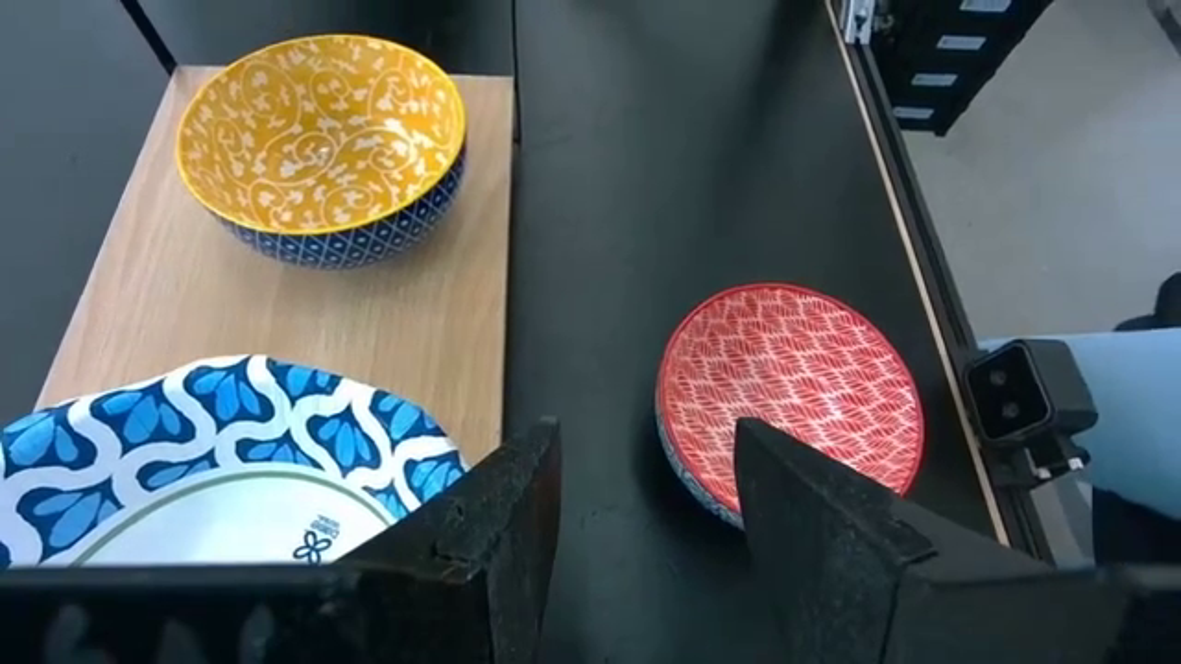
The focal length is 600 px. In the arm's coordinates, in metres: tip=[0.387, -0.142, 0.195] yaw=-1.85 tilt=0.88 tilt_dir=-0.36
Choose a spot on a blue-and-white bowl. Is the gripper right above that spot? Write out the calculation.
Blue-and-white bowl: pixel (248, 460)
Going straight down, the gripper lands at: (577, 587)
Error right in the picture: about -0.126 m
Error up in the picture: about 0.032 m
Picture right, in the arm's axes = (cos(yaw), sin(yaw)) = (cos(-1.85), sin(-1.85)) = (-0.276, -0.961)
Picture up, in the arm's axes = (-sin(yaw), cos(yaw)) = (0.961, -0.276)
Move = error right * picture right + error up * picture up = -0.126 * (-0.276, -0.961) + 0.032 * (0.961, -0.276) = (0.066, 0.112) m
Target = tip + move = (0.387, -0.142) + (0.066, 0.112) = (0.453, -0.030) m
Length of the move = sqrt(0.066^2 + 0.112^2) = 0.130 m
Lined up (within 0.02 m)? 0.130 >= 0.02, so no
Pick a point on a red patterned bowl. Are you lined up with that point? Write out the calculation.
Red patterned bowl: pixel (781, 358)
Going straight down, the gripper lands at: (577, 587)
Error right in the picture: about 0.106 m
Error up in the picture: about 0.113 m
Picture right, in the arm's axes = (cos(yaw), sin(yaw)) = (cos(-1.85), sin(-1.85)) = (-0.276, -0.961)
Picture up, in the arm's axes = (-sin(yaw), cos(yaw)) = (0.961, -0.276)
Move = error right * picture right + error up * picture up = 0.106 * (-0.276, -0.961) + 0.113 * (0.961, -0.276) = (0.079, -0.133) m
Target = tip + move = (0.387, -0.142) + (0.079, -0.133) = (0.466, -0.275) m
Length of the move = sqrt(0.079^2 + (-0.133)^2) = 0.155 m
Lined up (within 0.02 m)? 0.155 >= 0.02, so no
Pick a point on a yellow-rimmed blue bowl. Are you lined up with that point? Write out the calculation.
Yellow-rimmed blue bowl: pixel (322, 131)
Going straight down, the gripper lands at: (577, 587)
Error right in the picture: about -0.139 m
Error up in the picture: about 0.205 m
Picture right, in the arm's axes = (cos(yaw), sin(yaw)) = (cos(-1.85), sin(-1.85)) = (-0.276, -0.961)
Picture up, in the arm's axes = (-sin(yaw), cos(yaw)) = (0.961, -0.276)
Move = error right * picture right + error up * picture up = -0.139 * (-0.276, -0.961) + 0.205 * (0.961, -0.276) = (0.235, 0.077) m
Target = tip + move = (0.387, -0.142) + (0.235, 0.077) = (0.622, -0.065) m
Length of the move = sqrt(0.235^2 + 0.077^2) = 0.247 m
Lined up (within 0.02 m)? 0.247 >= 0.02, so no
